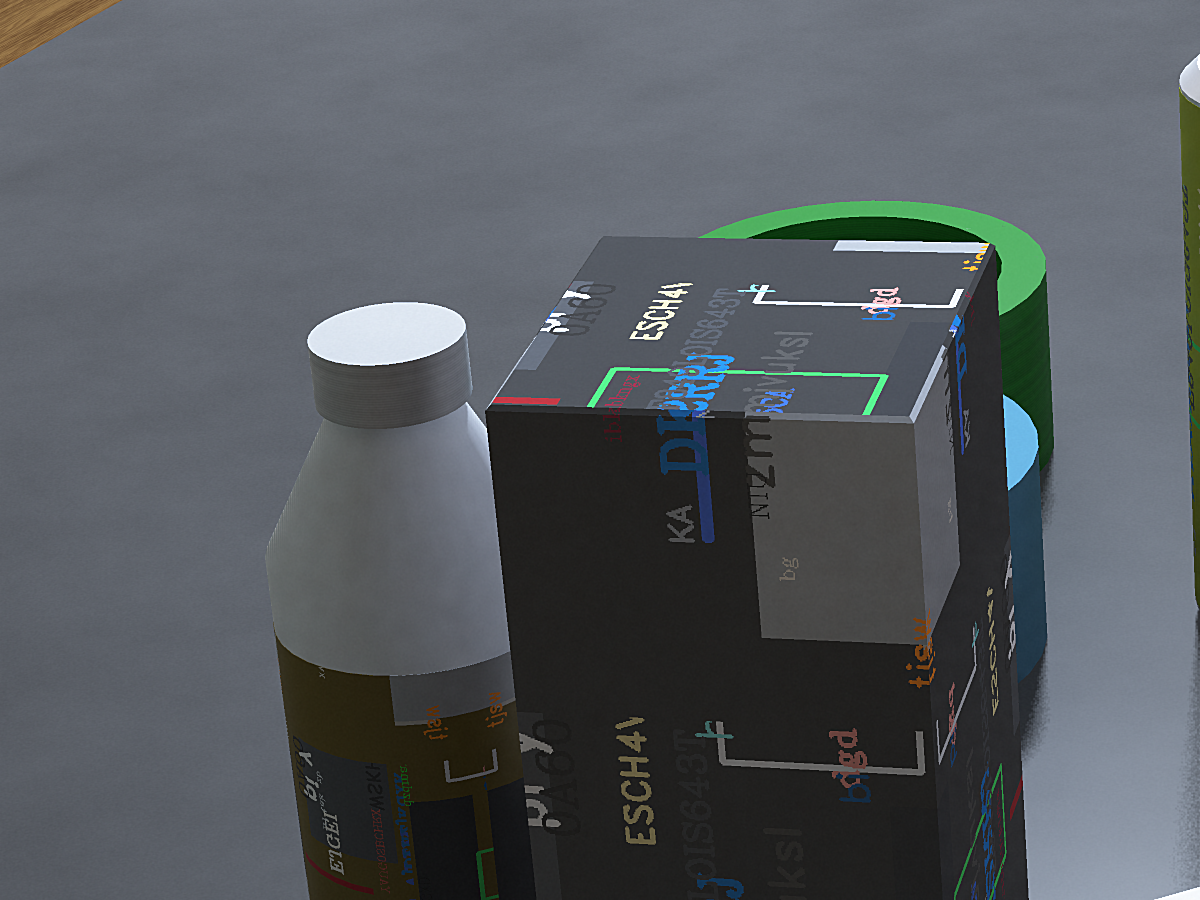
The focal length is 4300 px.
(1) Along the viewing direction, how far away is point <347, 584>? No need to be exact. Tell me briefly.
Solution: Close to 80 cm.
(2) in the picture how much farther away point <611, 65> is than point <81, 626>
No need to be exact. Tell me briefly.
Solution: Point <611, 65> is 34 cm farther back.
(3) Pick the nearer of the bottle seen at <398, 624> and point <946, 216>. Tell me briefly.
Solution: The bottle seen at <398, 624>, it seems.
(4) What is the Euclidean distance between point <1171, 160> and the bottle seen at <398, 624>? No need to be exact. Tell me briefly.
Solution: Best guess: 51 cm.
(5) Has point <1016, 512> got more than 200 cm of space between it and the camera? (Y/N)
Solution: N
